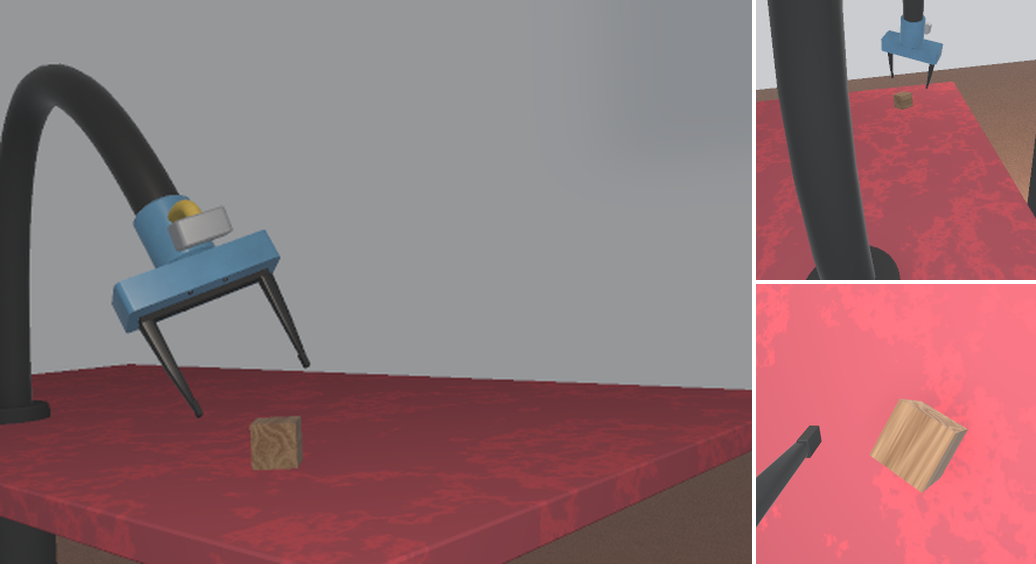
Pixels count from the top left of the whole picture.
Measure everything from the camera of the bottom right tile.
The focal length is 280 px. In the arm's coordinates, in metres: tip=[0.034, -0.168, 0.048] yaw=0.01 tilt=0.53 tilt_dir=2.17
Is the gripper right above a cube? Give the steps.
Cube: pixel (917, 443)
Going straight down, the gripper lands at: (945, 427)
Error right in the picture ≈ -0.017 m
Error up in the picture ≈ -0.009 m
Picture right, in the arm's axes = (cos(yaw), sin(yaw)) = (cos(0.01), sin(0.01)) = (1.000, 0.010)
Picture up, in the arm's axes = (-sin(yaw), cos(yaw)) = (-0.010, 1.000)
Move = error right * picture right + error up * picture up = -0.017 * (1.000, 0.010) + (-0.009) * (-0.010, 1.000) = (-0.017, -0.009) m
Target = tip + move = (0.034, -0.168) + (-0.017, -0.009) = (0.017, -0.177) m
Distance to move = sqrt((-0.017)^2 + (-0.009)^2) = 0.019 m
Lined up (within 0.02 m)? 0.019 < 0.02, so yes
